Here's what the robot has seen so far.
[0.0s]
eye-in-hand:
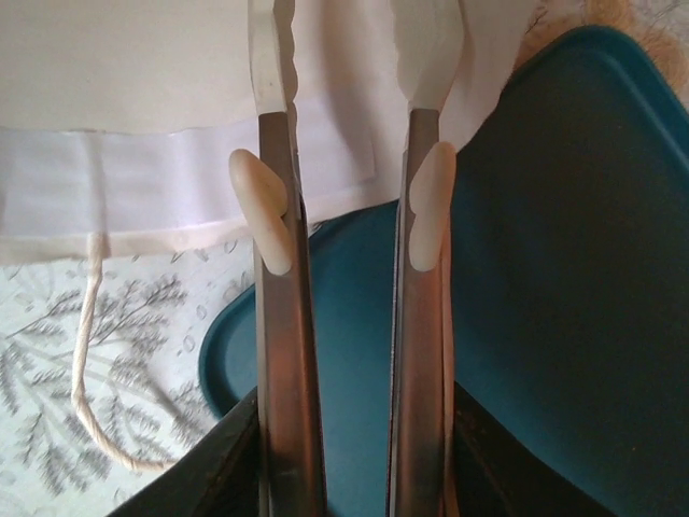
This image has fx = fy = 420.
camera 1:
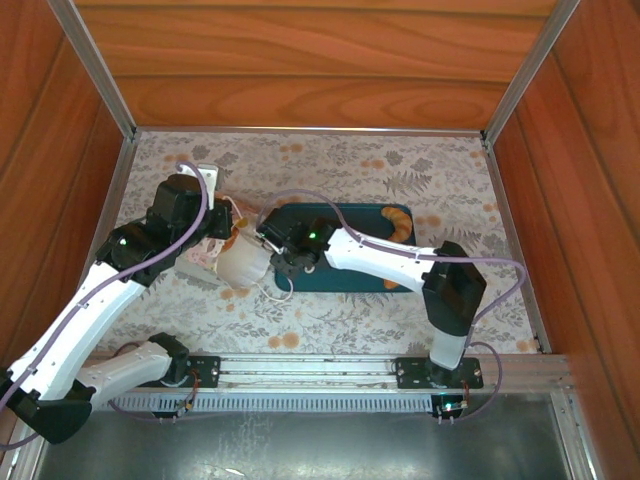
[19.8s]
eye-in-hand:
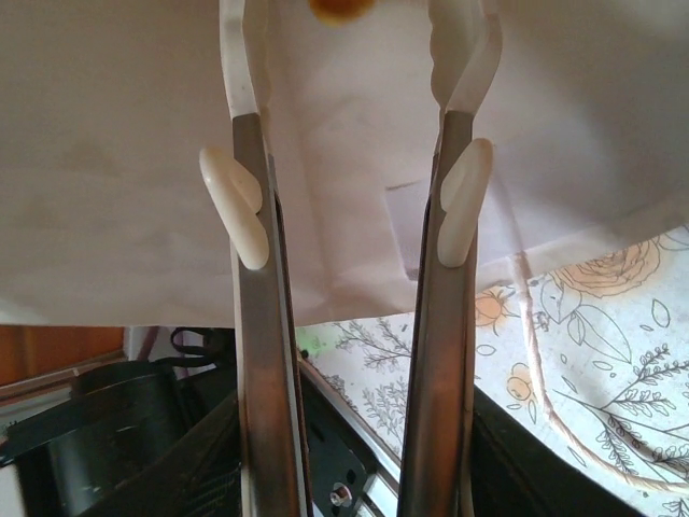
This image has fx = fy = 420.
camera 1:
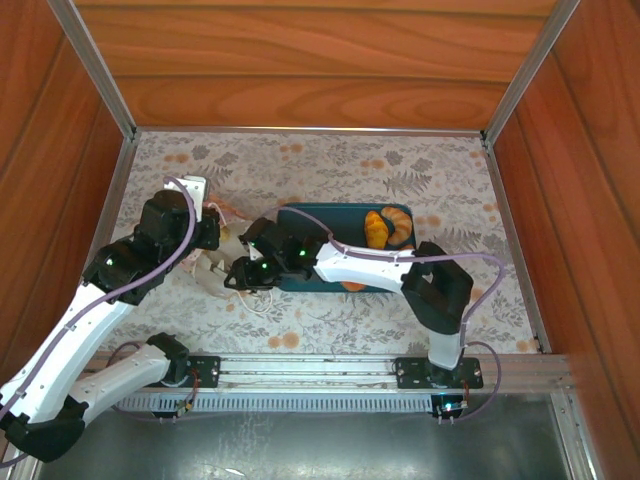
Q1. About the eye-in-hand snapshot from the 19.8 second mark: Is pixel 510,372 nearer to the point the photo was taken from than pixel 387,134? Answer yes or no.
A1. Yes

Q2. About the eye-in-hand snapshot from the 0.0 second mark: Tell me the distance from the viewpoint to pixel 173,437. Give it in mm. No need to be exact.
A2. 188 mm

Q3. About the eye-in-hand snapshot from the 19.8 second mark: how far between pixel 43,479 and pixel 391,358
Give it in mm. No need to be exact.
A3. 185 mm

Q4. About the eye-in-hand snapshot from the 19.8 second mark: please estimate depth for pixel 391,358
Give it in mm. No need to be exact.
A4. 236 mm

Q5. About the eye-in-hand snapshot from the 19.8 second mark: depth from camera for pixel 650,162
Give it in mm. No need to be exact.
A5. 139 mm

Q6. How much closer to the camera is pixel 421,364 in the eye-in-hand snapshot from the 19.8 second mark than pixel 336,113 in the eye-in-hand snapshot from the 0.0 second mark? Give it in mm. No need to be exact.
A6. 115 mm

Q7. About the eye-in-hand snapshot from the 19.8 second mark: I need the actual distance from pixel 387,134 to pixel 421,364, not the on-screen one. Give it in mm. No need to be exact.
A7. 164 mm

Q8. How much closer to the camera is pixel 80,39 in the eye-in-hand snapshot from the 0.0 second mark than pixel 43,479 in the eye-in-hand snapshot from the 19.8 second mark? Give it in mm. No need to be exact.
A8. 28 mm

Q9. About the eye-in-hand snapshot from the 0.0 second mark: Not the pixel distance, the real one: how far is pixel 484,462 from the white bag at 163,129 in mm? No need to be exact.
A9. 183 mm

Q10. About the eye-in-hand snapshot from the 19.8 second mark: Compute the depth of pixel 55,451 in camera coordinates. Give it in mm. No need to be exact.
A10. 207 mm

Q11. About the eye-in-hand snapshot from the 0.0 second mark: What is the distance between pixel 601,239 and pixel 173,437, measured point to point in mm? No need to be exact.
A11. 230 mm

